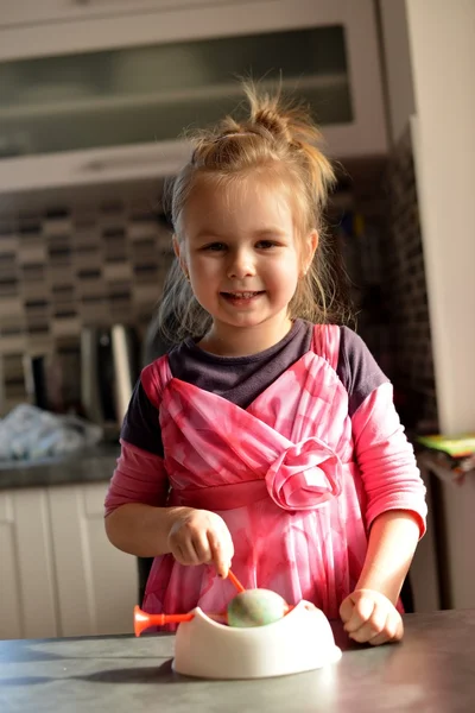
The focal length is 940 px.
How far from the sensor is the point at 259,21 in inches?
95.3

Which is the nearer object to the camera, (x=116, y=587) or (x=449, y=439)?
(x=449, y=439)

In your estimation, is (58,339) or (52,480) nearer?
(52,480)

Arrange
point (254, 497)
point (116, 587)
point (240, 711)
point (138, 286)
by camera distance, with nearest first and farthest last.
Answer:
point (240, 711) → point (254, 497) → point (116, 587) → point (138, 286)

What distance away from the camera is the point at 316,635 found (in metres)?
0.71

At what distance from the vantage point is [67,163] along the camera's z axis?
2498mm

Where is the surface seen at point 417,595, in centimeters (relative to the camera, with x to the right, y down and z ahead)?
(43, 57, 226)

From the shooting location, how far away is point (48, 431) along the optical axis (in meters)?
2.54

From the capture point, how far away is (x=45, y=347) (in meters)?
2.93

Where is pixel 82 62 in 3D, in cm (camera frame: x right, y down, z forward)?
(-41, -79, 252)

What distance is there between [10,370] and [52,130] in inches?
31.0

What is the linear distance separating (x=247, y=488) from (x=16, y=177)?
71.0 inches

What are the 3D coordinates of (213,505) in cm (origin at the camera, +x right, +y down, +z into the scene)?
(-2, 15, 94)

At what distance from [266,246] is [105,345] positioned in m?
1.77

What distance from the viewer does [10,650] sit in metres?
0.81

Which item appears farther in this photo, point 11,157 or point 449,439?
point 11,157

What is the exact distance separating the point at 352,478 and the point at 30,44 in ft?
6.28

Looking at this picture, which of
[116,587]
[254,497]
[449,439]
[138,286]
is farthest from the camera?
[138,286]

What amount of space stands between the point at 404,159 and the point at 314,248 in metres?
1.29

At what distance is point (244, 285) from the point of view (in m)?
0.92

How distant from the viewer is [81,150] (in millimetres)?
2523

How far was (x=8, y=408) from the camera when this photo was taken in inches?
115

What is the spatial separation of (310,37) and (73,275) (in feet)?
3.33
